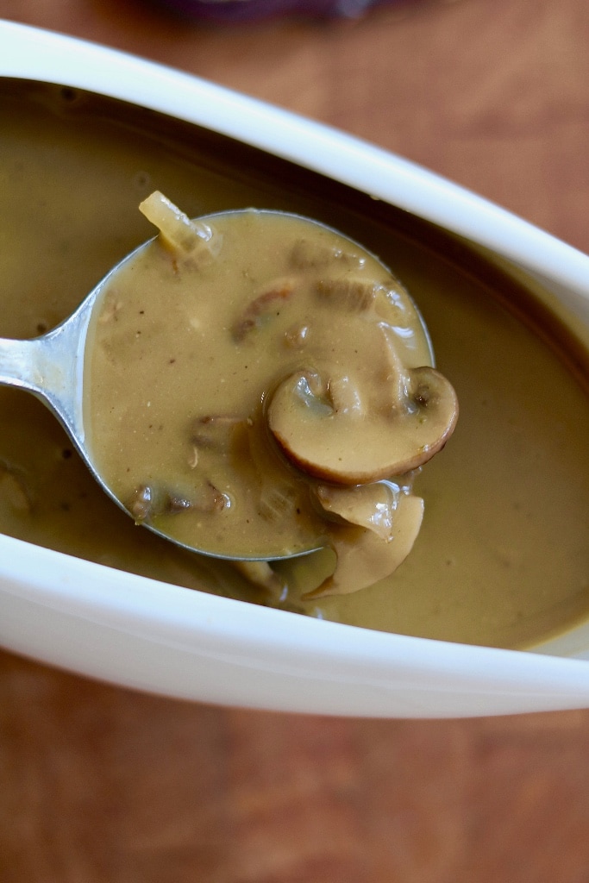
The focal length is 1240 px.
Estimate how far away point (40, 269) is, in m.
0.192
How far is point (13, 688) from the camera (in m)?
0.207
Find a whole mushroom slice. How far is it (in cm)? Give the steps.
Position in the image: (366, 435)
Endpoints: (274, 436), (456, 416)
Size in pixels = √((456 − 274)² + (436 − 416)²) = 183 px
True size ≈ 2.6 cm
Depth = focal length × true size ÷ size in pixels = 1240 × 2.6 ÷ 183 = 17.6 cm
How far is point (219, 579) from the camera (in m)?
0.192
